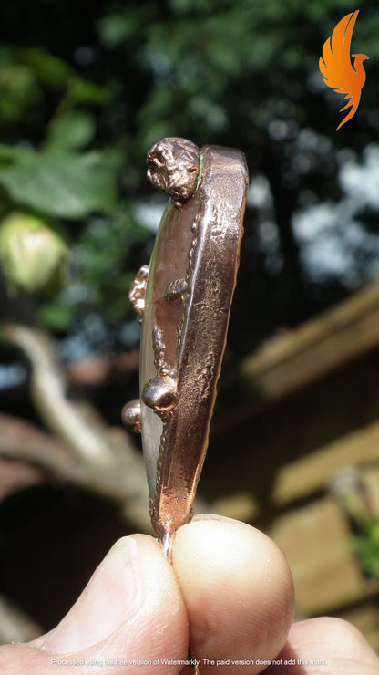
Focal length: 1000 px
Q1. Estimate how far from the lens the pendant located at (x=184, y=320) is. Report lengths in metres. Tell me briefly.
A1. Around 0.123 m.

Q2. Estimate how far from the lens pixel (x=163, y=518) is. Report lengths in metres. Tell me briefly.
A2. Around 0.130 m.

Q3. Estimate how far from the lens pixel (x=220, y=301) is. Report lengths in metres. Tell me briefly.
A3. Around 0.123 m.

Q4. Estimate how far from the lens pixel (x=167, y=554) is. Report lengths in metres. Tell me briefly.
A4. Around 0.131 m.

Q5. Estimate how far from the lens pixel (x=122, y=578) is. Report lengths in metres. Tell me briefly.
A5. Around 0.130 m.

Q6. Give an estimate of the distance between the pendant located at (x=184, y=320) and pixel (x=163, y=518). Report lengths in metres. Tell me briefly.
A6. Close to 0.027 m.

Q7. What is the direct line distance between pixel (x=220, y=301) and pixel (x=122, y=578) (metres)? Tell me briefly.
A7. Roughly 0.039 m.

